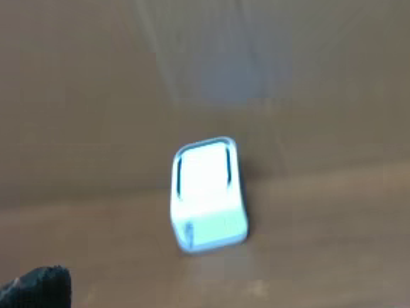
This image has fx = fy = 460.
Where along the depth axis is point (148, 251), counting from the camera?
It's roughly 640 millimeters from the lens.
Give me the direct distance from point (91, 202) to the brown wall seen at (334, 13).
Close to 513 millimeters.
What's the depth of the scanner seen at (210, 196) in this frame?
Estimated at 583 millimeters.
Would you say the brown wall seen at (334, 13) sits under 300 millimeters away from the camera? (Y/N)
N
